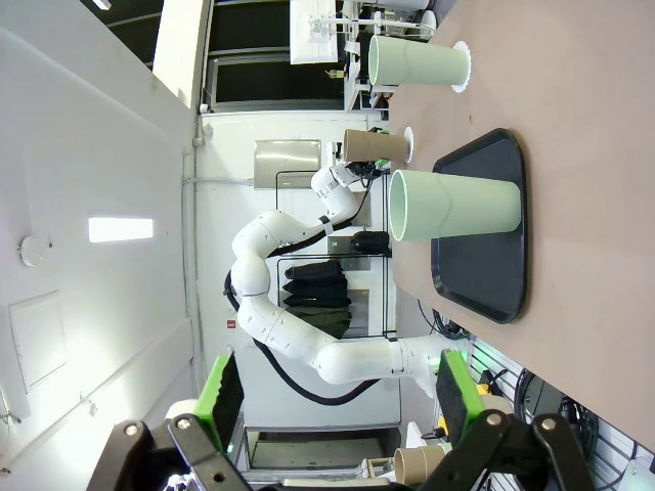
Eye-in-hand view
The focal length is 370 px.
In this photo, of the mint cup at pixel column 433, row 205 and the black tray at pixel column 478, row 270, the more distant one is the black tray.
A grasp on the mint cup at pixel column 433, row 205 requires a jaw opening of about 2.8 inches.
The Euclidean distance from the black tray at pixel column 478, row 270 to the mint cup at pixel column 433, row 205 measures 8.2 inches.
